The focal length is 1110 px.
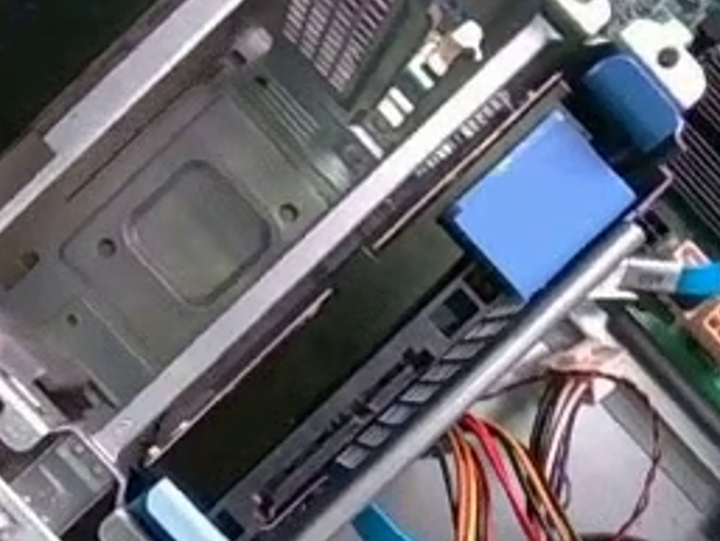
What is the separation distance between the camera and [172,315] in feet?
1.112

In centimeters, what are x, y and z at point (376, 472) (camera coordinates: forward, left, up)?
(20.0, -0.3, -3.6)

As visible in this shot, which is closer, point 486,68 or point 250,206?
point 486,68

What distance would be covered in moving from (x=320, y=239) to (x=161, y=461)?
47 millimetres

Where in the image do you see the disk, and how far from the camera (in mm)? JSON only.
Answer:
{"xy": [396, 393], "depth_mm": 201}

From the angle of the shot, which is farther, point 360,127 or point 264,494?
point 360,127

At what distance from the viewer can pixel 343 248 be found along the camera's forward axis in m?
0.199

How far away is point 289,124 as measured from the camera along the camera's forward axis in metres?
0.349

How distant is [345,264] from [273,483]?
40 mm

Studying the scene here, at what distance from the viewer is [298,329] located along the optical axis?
0.195 meters

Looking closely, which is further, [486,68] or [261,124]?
[261,124]

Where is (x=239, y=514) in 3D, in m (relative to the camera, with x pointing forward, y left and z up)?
(0.190, 0.021, -0.042)

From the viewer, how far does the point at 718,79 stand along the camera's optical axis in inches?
13.72

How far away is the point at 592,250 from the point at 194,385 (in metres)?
0.075

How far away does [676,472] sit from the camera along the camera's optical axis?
0.354 meters

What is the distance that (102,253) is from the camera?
33.7 centimetres

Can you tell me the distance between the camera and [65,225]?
13.21 inches

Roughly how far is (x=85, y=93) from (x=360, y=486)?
83 mm
